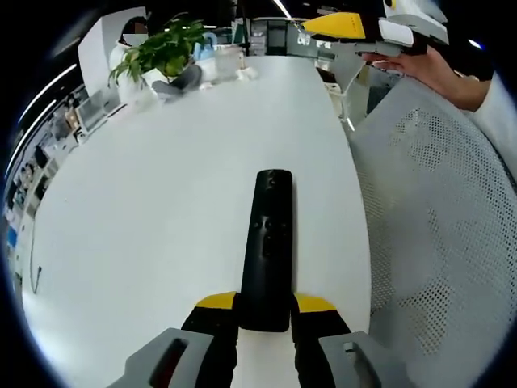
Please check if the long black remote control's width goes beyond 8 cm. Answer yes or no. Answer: No
